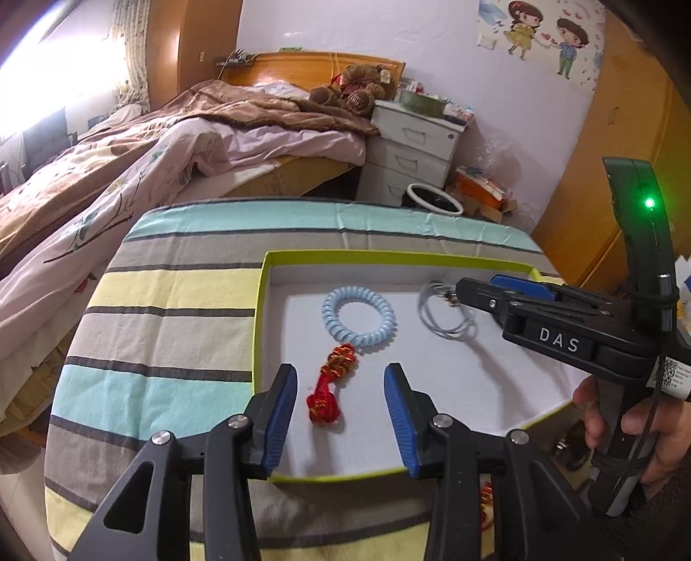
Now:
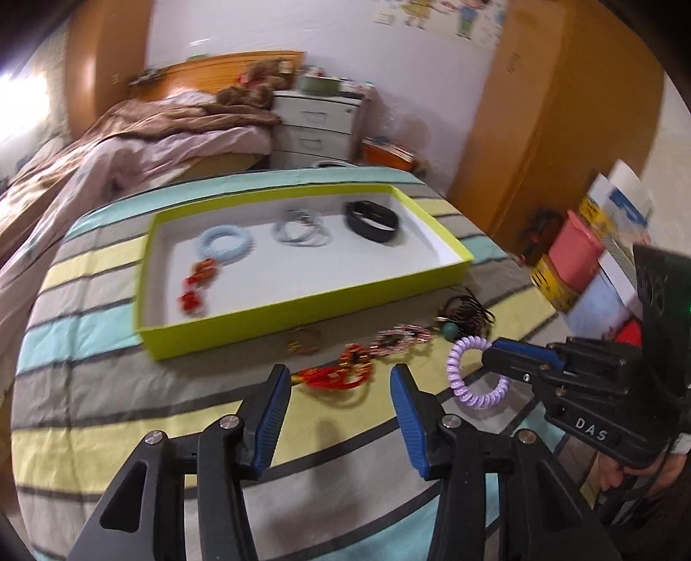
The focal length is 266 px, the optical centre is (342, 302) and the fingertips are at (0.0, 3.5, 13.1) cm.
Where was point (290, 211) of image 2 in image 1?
[432, 282]
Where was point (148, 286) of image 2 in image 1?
[261, 363]
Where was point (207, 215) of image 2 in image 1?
[335, 267]
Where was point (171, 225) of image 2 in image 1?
[287, 271]
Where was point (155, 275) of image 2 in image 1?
[267, 344]
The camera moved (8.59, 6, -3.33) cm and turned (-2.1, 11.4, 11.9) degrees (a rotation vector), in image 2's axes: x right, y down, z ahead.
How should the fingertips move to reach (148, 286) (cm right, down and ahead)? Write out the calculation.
In image 1: (261, 363)
Lens distortion: too large to triangulate
Depth ≈ 16.2 cm
Right of the camera ≈ -14.7 cm
Down from the camera ≈ -1.2 cm
From the fingertips = (right, down, depth) - fingertips = (-14.7, -1.2, 16.2) - (0.0, 3.5, 13.1) = (-14.7, -4.7, 3.1) cm
Between the fingers? no
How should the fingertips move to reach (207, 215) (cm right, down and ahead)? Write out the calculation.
In image 1: (335, 267)
Lens distortion: too large to triangulate
Depth ≈ 23.4 cm
Right of the camera ≈ -13.7 cm
Down from the camera ≈ -8.8 cm
From the fingertips = (right, down, depth) - fingertips = (-13.7, -8.8, 23.4) - (0.0, 3.5, 13.1) = (-13.7, -12.3, 10.3) cm
Between the fingers? no
